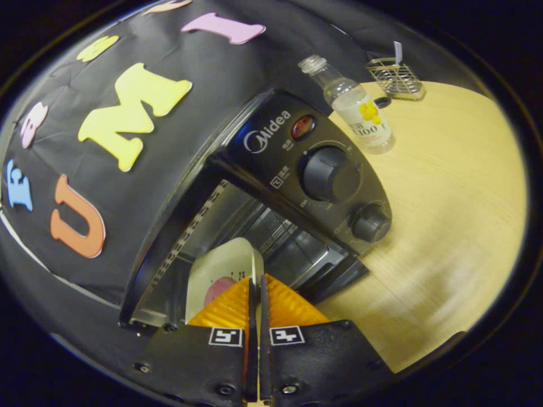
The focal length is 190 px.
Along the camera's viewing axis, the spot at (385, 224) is 122 mm out.
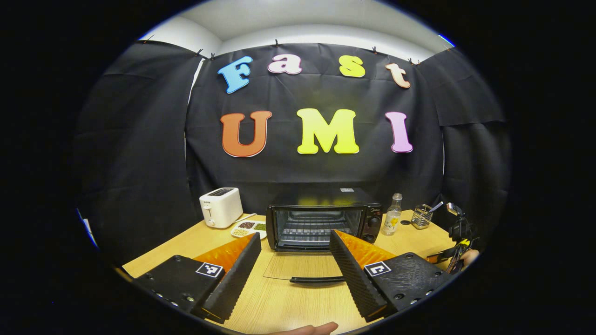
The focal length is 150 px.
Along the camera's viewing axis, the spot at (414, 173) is 765 mm out.
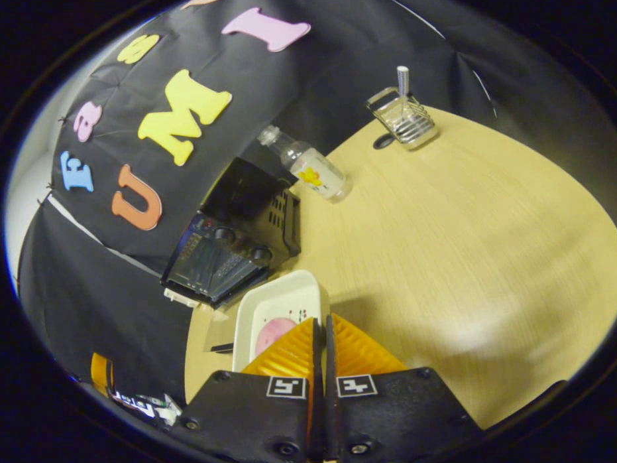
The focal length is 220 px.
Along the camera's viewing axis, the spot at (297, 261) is 385 mm out.
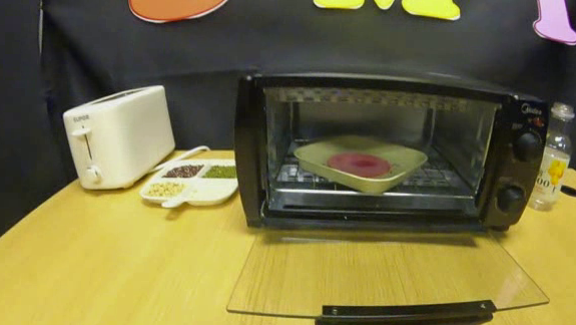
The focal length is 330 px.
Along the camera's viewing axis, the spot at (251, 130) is 318 mm out.
